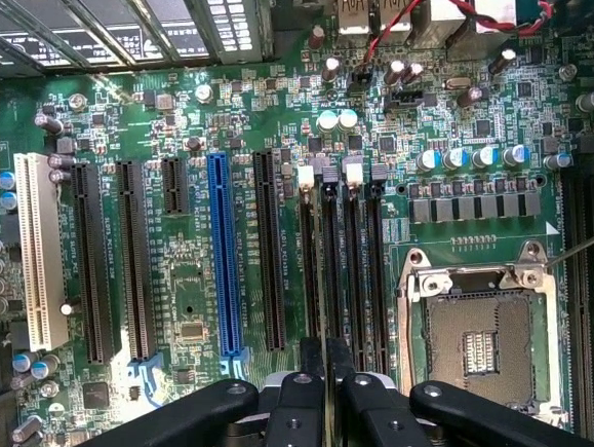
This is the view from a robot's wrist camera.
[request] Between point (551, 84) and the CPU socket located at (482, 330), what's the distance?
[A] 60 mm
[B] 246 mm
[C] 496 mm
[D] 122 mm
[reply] D
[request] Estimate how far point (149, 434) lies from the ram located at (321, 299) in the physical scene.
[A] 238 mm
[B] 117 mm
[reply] B
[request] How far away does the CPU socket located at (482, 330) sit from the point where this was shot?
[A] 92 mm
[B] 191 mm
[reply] B
